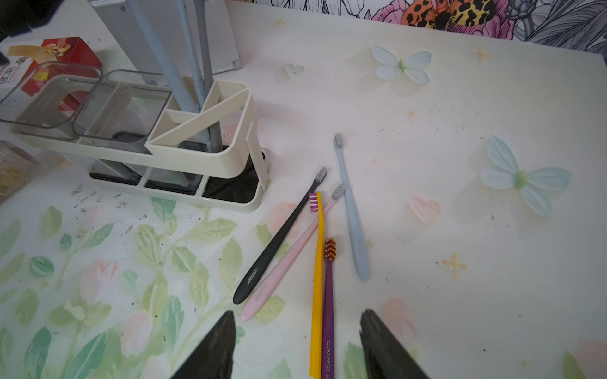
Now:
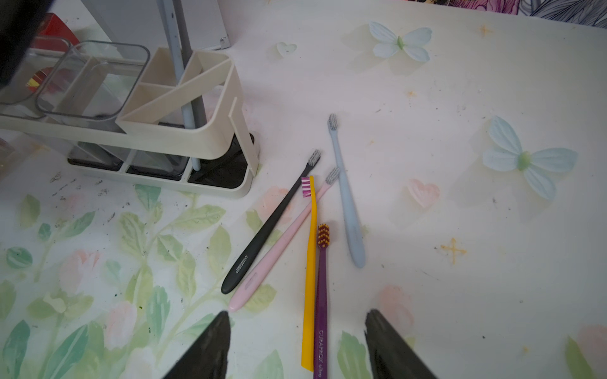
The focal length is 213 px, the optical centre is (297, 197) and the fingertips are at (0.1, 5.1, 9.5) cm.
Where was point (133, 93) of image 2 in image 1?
[160, 119]
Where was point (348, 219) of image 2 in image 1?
[354, 233]
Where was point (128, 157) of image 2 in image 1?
[146, 172]
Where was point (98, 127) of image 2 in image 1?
[126, 149]
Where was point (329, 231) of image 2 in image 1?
[336, 245]
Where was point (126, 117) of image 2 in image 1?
[153, 141]
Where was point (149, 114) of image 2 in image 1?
[173, 138]
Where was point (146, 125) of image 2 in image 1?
[171, 149]
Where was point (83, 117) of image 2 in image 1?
[113, 140]
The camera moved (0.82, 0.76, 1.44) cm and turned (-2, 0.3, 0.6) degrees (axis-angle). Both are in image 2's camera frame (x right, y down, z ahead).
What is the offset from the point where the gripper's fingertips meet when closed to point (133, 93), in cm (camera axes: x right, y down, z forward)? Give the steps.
Match in image 1: (160, 119)
Lens distortion: small
Without the rotation = (160, 119) rotated by (2, -0.3, -0.6) degrees = (156, 112)
Parallax in x = 156 - 133 = 23 px
Pixels from centre = 156 - 297 = -141 px
Depth = (focal length * move right - pixels from centre * move ahead) / parallax = (213 * 0.82 - (-141) * 1.44) / 23 = (174.66 - (-203.04)) / 23 = 377.7 / 23 = 16.4 cm
Right of the camera ≈ -12.6 cm
Down from the camera ≈ -7.5 cm
From the fingertips = (right, down, depth) - fingertips = (-12.6, -7.5, 16.4) - (0.1, 5.1, 9.5) = (-12.7, -12.6, 6.9) cm
Between the fingers? no
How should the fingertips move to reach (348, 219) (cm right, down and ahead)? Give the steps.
Match in image 1: (354, 233)
Lens distortion: small
Without the rotation = (354, 233) rotated by (2, -0.3, -0.6) degrees = (353, 225)
Parallax in y = 225 - 219 = 6 px, too small to triangulate
Depth by eye ≈ 24.0 cm
Right of the camera ≈ 5.8 cm
Down from the camera ≈ 2.3 cm
From the fingertips = (right, down, depth) - fingertips = (5.8, 2.3, 24.0) - (0.1, 5.1, 9.5) = (5.7, -2.8, 14.5) cm
Between the fingers? no
